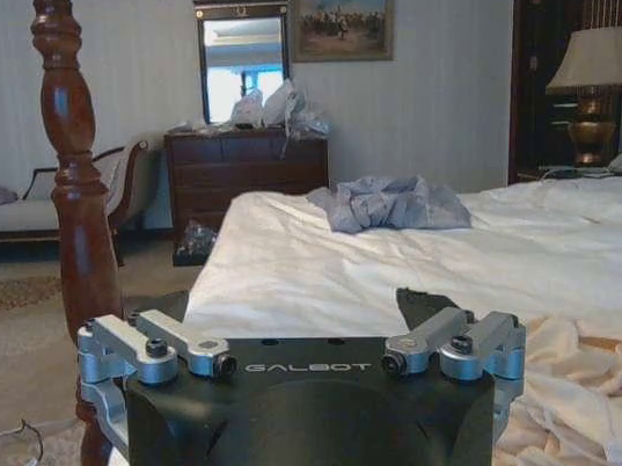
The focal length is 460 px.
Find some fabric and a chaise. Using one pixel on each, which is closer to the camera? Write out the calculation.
Fabric: pixel (368, 202), depth ≈ 128.8 cm
Chaise: pixel (130, 169), depth ≈ 303.8 cm
Compare the depths: 128.8 < 303.8
Closer to the camera: fabric
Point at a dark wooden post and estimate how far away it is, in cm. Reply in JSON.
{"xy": [90, 292], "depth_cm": 76.3}
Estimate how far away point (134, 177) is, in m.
3.079
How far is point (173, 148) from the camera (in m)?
3.255
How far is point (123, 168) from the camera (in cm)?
304.3
